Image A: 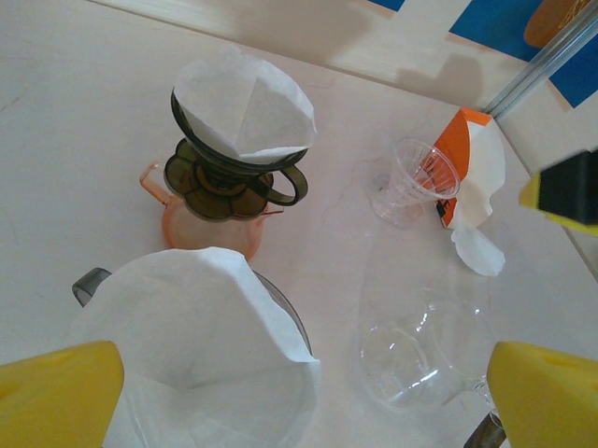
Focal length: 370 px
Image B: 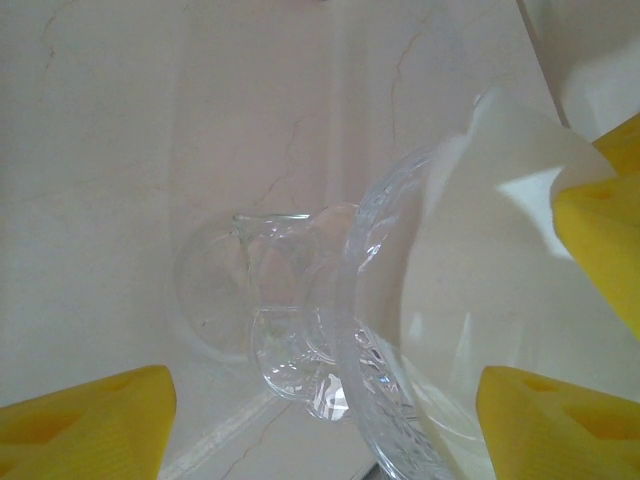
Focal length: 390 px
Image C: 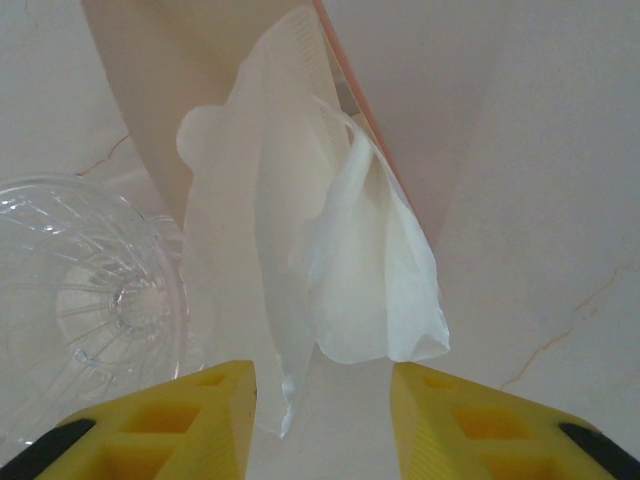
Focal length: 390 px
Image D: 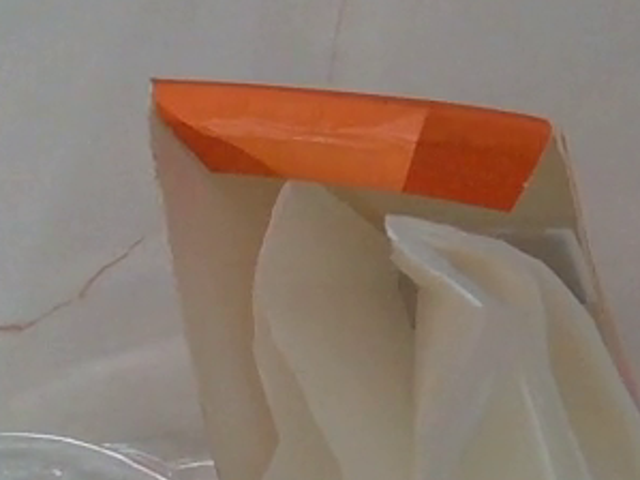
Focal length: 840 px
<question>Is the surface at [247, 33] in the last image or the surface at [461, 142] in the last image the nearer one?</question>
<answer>surface at [461, 142] in the last image</answer>
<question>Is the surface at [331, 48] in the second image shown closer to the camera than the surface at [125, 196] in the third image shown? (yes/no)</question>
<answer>no</answer>
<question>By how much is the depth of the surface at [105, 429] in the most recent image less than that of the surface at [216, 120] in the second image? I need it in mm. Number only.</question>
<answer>44</answer>
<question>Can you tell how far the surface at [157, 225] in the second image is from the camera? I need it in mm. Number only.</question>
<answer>249</answer>
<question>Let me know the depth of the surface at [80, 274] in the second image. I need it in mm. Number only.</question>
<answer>223</answer>
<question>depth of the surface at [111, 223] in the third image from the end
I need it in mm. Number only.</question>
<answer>235</answer>
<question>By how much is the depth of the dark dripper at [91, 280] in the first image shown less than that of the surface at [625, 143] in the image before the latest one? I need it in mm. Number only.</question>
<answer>37</answer>
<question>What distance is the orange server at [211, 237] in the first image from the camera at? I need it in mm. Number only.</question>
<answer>377</answer>
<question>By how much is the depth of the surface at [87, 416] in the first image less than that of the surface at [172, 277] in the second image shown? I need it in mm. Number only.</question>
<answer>169</answer>
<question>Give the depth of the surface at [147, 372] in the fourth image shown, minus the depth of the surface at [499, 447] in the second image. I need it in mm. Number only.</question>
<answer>152</answer>
